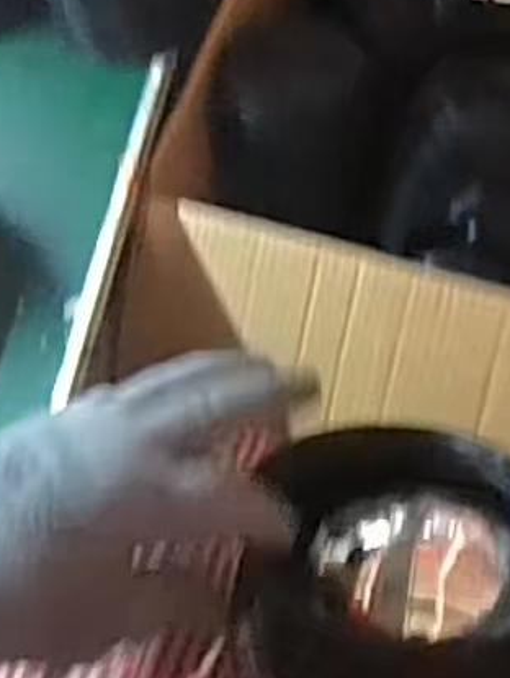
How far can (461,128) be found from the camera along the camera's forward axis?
0.810 m

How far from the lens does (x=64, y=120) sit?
80.1 centimetres

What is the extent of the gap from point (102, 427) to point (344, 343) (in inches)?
16.17

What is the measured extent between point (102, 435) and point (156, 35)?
1.713 feet

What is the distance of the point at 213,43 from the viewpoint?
2.838 ft

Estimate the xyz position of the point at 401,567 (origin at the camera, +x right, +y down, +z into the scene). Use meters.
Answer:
(0.058, 0.090, 0.419)

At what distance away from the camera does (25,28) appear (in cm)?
85.8

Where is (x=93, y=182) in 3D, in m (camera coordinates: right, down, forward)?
(-0.113, -0.112, 0.762)

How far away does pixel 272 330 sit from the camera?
77.3 cm

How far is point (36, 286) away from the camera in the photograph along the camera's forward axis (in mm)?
723

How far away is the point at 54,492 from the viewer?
1.153ft

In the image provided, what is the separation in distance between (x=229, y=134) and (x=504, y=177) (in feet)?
0.783

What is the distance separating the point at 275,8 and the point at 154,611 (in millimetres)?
625

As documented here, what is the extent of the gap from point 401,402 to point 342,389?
0.044 meters

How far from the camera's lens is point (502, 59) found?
2.628ft

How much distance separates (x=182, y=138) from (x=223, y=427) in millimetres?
523

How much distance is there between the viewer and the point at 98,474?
13.82 inches

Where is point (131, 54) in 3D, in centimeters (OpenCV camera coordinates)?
(-9.6, -22.2, 82.9)
